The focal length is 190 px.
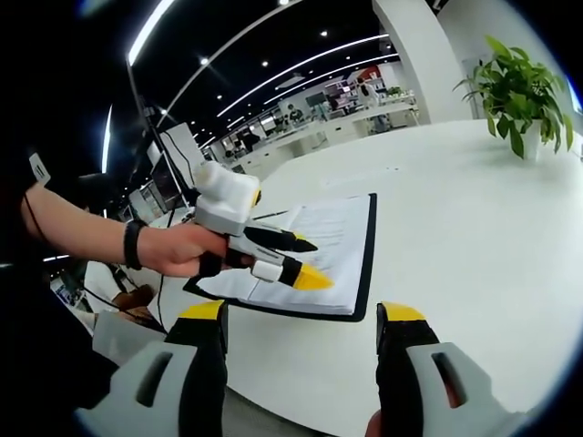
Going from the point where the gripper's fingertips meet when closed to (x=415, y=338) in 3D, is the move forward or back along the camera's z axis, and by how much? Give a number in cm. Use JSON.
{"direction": "back", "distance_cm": 7.4}

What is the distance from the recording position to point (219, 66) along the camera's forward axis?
2847 mm

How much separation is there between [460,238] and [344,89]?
5337mm

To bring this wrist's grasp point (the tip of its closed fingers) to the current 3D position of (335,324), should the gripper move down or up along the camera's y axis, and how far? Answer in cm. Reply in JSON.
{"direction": "down", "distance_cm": 6.8}

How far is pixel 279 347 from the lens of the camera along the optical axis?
0.723 ft

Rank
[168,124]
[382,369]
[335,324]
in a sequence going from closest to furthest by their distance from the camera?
[382,369]
[335,324]
[168,124]

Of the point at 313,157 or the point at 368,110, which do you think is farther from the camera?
the point at 368,110

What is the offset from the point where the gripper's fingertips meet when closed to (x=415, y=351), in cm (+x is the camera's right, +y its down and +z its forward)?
(3.4, -1.9, -8.2)

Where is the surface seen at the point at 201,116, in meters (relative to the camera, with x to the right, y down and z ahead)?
(-2.795, -3.071, 4.410)

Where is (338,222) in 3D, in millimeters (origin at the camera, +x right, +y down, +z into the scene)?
(82, -1, 395)

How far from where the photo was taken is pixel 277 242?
292 millimetres

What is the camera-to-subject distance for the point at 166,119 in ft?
11.275

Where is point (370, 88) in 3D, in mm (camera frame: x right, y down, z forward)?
(1589, -2999, 3331)

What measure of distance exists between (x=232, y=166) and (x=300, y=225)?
326.8 cm

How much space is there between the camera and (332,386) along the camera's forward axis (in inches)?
5.90

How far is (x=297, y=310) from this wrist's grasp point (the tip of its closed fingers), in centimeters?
15.1

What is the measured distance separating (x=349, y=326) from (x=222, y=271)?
0.333 meters

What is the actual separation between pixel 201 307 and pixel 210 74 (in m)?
4.824

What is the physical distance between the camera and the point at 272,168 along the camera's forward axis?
2.804 m

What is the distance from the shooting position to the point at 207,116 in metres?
4.560

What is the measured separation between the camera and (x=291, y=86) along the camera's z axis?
5.070m

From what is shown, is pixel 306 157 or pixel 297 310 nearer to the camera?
pixel 297 310

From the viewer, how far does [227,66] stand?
2.991m

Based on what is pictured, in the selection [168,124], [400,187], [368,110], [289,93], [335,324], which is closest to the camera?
[335,324]

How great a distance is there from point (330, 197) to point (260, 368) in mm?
443

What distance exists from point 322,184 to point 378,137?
1.771 ft
